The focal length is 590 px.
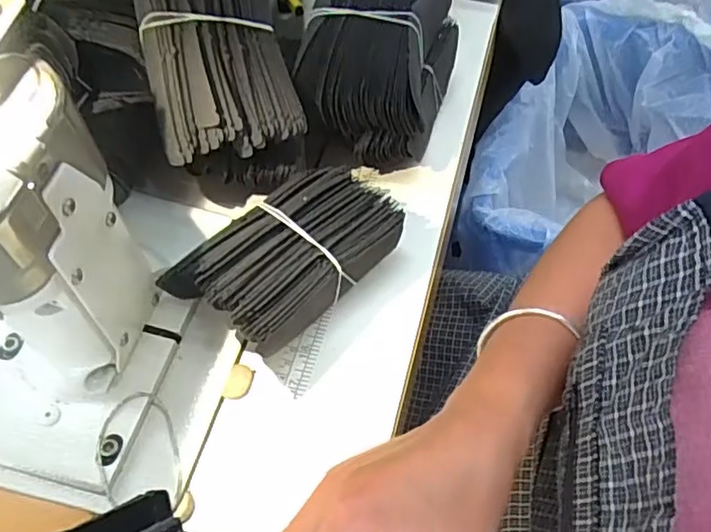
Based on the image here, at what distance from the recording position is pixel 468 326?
0.571m

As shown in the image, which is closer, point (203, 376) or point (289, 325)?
point (289, 325)

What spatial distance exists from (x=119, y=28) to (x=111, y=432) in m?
0.256

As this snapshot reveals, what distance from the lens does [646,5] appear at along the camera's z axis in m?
0.786

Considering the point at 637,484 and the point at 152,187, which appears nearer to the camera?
the point at 637,484

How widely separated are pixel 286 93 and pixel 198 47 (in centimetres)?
5.8

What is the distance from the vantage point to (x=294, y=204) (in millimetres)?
390

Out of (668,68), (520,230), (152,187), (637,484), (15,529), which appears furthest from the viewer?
(668,68)

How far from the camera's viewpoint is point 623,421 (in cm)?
20.4

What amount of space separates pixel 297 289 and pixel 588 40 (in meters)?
0.704

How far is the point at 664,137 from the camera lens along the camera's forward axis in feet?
2.655

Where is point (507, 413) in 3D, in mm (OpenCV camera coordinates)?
(71, 69, 264)

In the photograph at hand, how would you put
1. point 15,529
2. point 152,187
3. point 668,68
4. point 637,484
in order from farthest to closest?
point 668,68 > point 152,187 > point 15,529 > point 637,484

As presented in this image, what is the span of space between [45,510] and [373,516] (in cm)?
21.8

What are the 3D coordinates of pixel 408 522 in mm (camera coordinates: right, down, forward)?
(22, 103, 228)

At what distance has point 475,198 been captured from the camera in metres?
0.673

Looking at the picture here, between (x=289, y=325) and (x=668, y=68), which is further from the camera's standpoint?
(x=668, y=68)

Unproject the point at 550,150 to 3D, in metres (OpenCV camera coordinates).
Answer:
(0.301, -0.175, 0.887)

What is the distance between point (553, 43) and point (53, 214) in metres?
0.574

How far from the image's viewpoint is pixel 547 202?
3.059ft

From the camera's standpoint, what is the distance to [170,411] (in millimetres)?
377

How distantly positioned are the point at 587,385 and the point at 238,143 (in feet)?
0.880

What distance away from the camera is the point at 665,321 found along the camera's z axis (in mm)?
207
